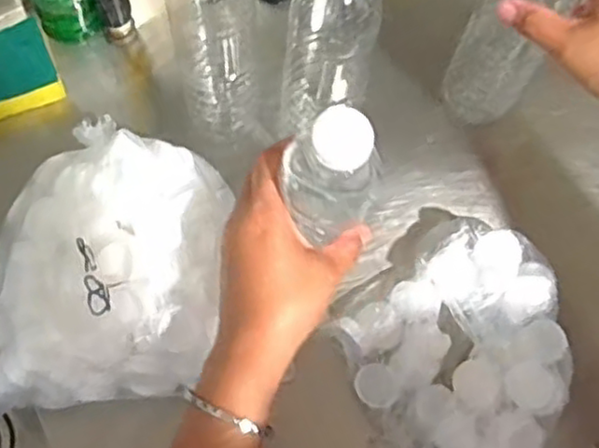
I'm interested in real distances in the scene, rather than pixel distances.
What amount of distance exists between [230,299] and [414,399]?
179mm

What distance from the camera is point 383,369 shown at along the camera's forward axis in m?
0.515

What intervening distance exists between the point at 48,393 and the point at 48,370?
0.030 metres

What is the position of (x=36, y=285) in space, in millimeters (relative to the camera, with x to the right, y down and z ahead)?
(-179, 42, 451)

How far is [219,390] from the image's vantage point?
375mm

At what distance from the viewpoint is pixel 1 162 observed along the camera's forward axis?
0.569m

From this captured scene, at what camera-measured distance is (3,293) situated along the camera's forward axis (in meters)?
0.457

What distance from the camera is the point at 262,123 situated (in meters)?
0.589

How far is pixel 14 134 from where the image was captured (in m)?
0.580

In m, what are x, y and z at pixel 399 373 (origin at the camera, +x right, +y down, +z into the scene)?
(0.070, 0.109, 0.512)

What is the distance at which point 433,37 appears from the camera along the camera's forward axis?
2.553ft

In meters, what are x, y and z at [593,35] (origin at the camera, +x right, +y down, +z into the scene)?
(0.170, -0.111, 0.431)

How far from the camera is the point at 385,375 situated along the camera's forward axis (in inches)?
20.20

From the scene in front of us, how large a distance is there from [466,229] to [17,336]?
329 mm

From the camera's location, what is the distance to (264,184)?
0.415 meters
